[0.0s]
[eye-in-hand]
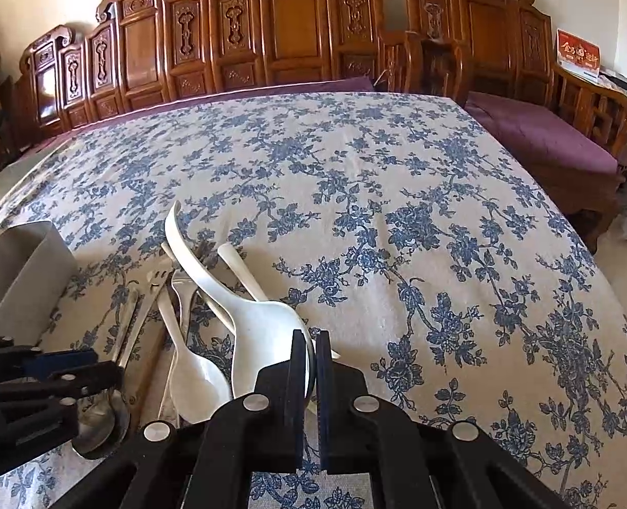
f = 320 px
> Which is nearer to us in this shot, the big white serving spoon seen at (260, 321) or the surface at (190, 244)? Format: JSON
{"value": "big white serving spoon seen at (260, 321)"}
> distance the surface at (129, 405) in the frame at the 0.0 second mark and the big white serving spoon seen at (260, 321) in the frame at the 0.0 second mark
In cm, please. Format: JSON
{"value_cm": 11.4}
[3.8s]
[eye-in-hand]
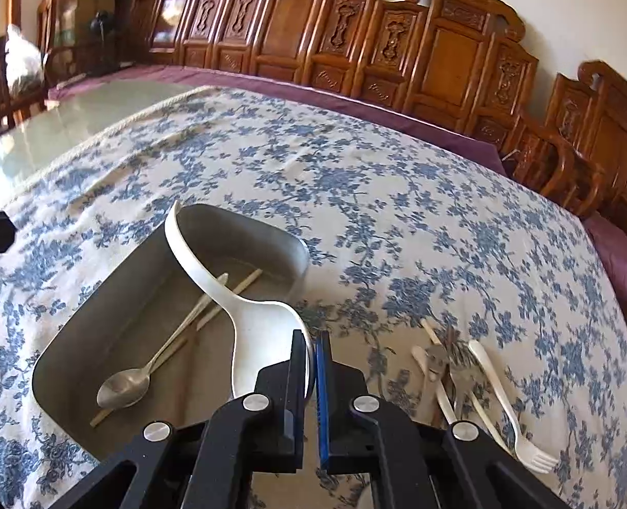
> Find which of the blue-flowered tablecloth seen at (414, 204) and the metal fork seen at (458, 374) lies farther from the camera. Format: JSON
{"value": "blue-flowered tablecloth"}
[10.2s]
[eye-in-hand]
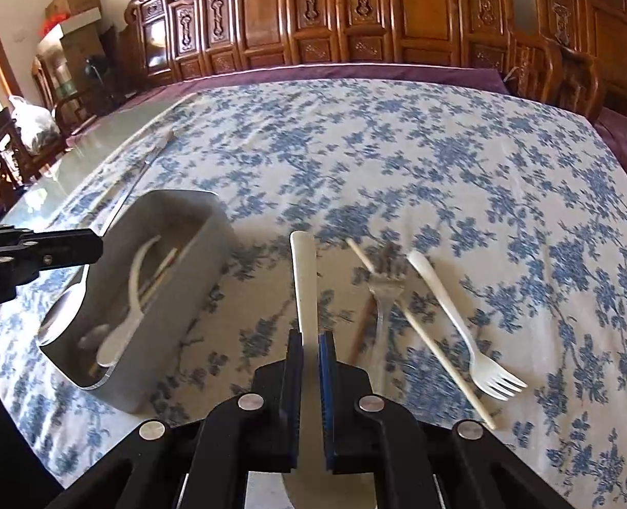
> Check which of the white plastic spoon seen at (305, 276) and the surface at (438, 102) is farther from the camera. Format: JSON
{"value": "surface at (438, 102)"}
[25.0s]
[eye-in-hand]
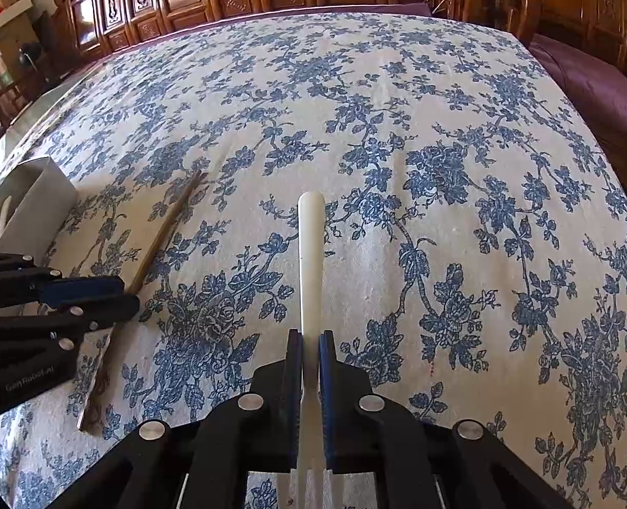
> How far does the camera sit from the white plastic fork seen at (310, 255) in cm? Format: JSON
{"value_cm": 15.0}
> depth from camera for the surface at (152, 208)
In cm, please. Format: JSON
{"value_cm": 22.6}
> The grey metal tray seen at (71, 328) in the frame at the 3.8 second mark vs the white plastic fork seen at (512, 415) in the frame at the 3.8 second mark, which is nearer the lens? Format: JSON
{"value": "grey metal tray"}
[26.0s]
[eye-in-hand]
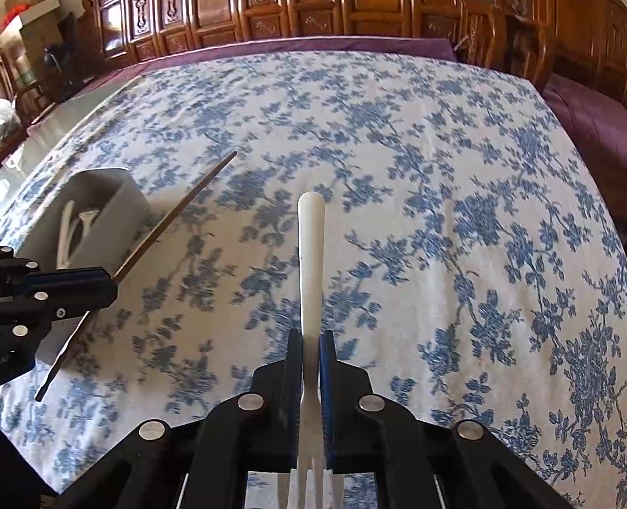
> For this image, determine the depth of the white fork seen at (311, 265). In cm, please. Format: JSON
{"value_cm": 14.5}
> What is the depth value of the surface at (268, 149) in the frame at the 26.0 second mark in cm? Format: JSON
{"value_cm": 35.7}
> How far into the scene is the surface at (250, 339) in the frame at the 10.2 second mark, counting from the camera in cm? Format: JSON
{"value_cm": 23.9}
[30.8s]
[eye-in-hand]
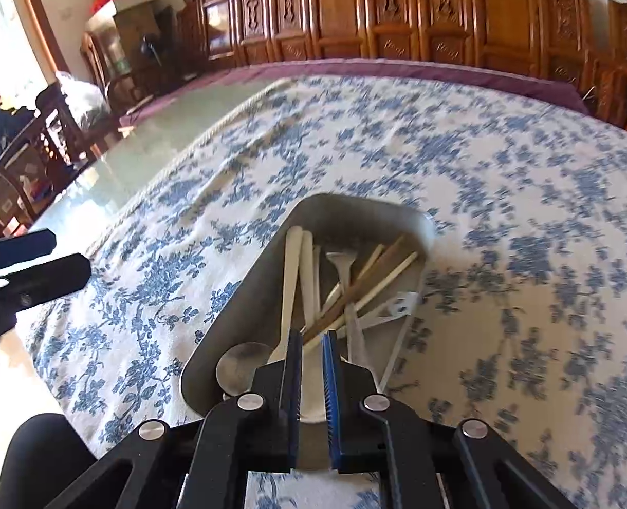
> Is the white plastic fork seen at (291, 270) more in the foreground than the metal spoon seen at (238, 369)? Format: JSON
{"value": false}
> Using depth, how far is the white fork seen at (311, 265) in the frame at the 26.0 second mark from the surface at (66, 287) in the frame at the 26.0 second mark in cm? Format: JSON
{"value_cm": 12.4}
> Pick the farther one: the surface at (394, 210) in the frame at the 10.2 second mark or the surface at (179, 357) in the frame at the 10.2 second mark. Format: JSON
{"value": "surface at (394, 210) in the frame at the 10.2 second mark"}
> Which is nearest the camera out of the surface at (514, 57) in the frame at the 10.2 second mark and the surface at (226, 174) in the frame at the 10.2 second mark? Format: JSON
{"value": "surface at (226, 174) in the frame at the 10.2 second mark"}
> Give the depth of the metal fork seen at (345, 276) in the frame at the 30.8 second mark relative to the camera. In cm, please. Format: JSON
{"value_cm": 25.9}
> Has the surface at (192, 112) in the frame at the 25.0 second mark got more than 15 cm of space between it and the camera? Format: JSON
{"value": true}
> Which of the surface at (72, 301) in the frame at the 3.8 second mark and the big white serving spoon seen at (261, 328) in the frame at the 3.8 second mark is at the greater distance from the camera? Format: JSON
{"value": "surface at (72, 301) in the frame at the 3.8 second mark"}
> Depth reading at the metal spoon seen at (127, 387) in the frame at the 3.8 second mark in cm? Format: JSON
{"value_cm": 17.4}
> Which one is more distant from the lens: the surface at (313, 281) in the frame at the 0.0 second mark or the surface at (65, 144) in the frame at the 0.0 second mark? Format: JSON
{"value": "surface at (65, 144) in the frame at the 0.0 second mark"}
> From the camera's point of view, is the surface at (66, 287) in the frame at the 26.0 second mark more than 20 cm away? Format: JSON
{"value": false}
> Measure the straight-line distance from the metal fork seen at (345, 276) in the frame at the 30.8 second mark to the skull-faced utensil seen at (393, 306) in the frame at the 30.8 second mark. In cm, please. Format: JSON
{"value_cm": 4.7}
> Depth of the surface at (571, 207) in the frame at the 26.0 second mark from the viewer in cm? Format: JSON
{"value_cm": 26.6}
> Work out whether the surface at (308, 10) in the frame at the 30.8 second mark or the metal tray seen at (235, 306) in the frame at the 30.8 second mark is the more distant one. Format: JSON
{"value": "surface at (308, 10) in the frame at the 30.8 second mark"}
